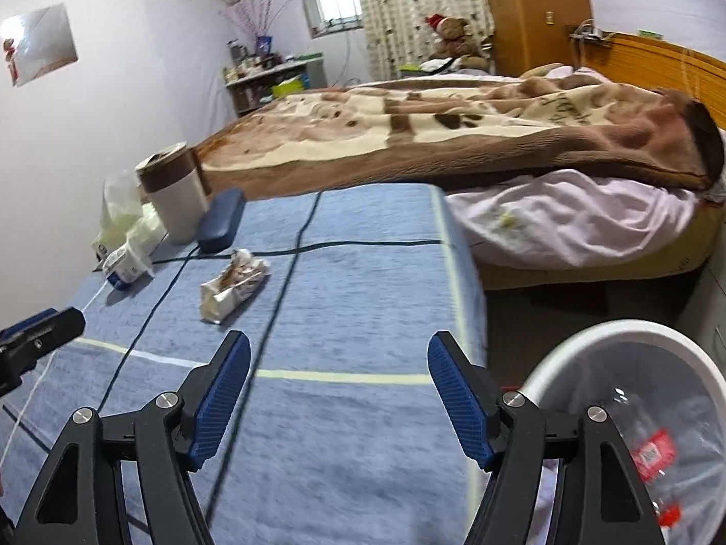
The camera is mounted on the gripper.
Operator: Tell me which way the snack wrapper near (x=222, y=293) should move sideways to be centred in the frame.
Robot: right
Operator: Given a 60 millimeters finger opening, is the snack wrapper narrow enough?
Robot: yes
